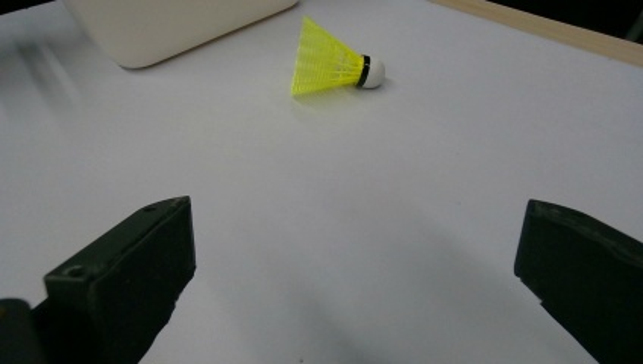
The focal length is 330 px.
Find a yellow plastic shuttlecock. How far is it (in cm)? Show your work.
Pixel: (331, 67)
Opposite edges: (298, 55), (385, 70)
Apparent span = √((385 − 298)² + (70 − 55)²) = 88 px
Physical span ≈ 7.7 cm
Depth = focal length × physical span / apparent span = 330 × 7.7 / 88 = 28.9 cm
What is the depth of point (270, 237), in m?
0.20
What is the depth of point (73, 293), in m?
0.05
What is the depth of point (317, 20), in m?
0.39
